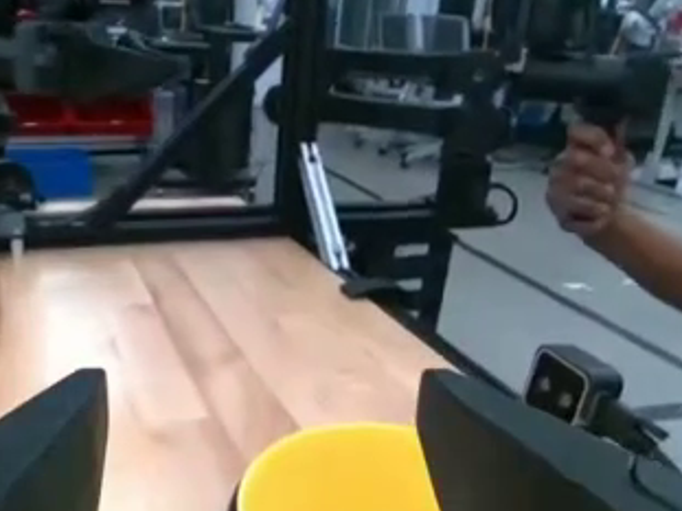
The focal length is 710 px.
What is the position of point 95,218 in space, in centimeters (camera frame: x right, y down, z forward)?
(-26.9, -4.1, 74.5)

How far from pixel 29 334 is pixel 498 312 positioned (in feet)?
8.54

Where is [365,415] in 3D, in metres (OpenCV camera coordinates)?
(0.014, 0.107, 0.482)

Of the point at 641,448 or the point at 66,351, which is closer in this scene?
the point at 641,448

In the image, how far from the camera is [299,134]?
2.654 feet

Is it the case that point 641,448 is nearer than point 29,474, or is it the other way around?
point 29,474

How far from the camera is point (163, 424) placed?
0.43 m

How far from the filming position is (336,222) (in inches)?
33.50

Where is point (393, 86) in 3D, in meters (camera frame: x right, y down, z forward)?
(0.055, -0.195, 0.858)

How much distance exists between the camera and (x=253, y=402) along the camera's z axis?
478 mm

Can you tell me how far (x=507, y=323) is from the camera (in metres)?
2.89

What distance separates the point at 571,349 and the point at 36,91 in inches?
16.93

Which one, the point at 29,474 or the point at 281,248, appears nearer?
the point at 29,474

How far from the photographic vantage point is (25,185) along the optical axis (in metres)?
0.78

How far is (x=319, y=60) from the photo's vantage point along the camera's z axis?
0.80 metres

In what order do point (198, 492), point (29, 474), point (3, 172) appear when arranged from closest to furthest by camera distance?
point (29, 474)
point (198, 492)
point (3, 172)

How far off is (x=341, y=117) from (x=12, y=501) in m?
0.82

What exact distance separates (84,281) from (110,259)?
0.237ft

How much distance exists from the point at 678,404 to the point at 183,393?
2.24 metres

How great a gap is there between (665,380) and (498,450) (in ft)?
8.83

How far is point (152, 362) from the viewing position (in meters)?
0.51

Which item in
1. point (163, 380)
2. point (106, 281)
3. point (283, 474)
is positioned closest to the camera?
point (283, 474)

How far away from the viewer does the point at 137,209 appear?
0.81 m
